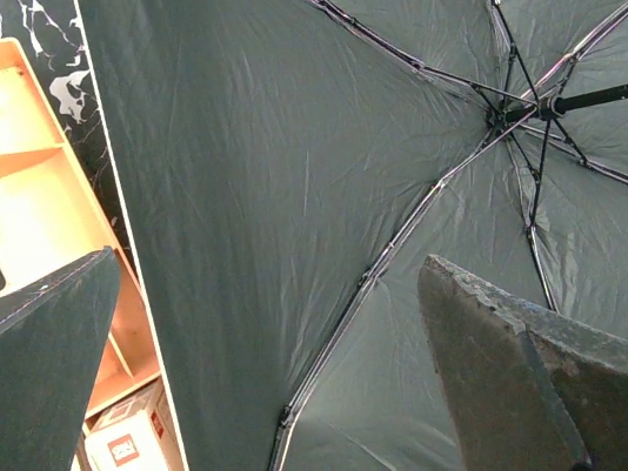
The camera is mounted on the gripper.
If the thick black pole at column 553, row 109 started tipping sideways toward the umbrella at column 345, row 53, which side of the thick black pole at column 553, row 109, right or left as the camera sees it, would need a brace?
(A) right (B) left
B
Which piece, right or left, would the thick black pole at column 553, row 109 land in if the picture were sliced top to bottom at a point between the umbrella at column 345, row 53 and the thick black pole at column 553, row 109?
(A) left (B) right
B
